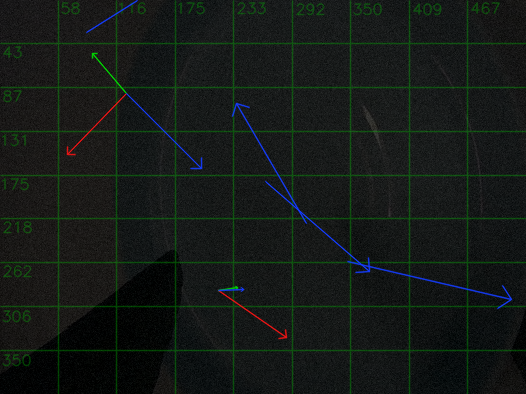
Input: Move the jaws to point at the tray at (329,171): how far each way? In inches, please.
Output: left 0.1 in / up 0.3 in
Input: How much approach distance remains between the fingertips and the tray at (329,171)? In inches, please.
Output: 1.5 in
